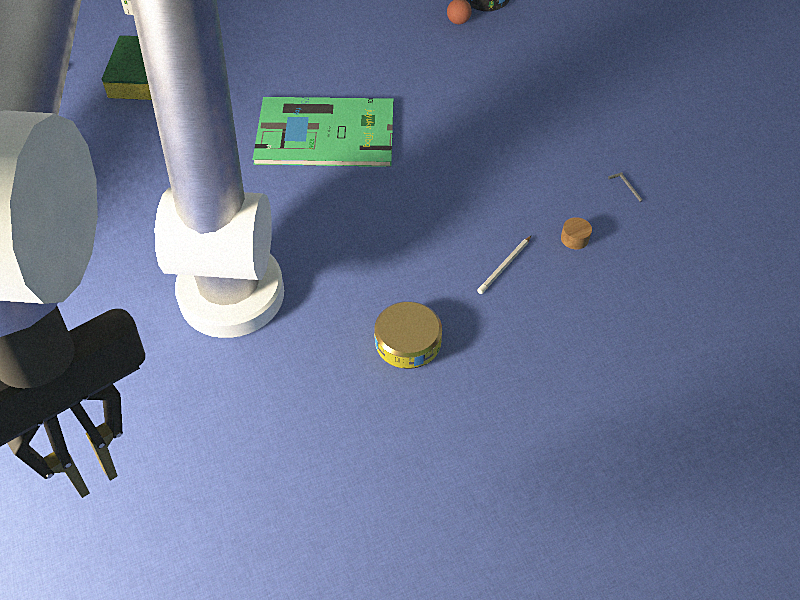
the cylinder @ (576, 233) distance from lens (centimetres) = 114.9
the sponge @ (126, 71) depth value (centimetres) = 132.4
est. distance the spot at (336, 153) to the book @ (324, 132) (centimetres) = 5.0
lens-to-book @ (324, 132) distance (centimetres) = 128.3
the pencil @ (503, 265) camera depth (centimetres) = 113.4
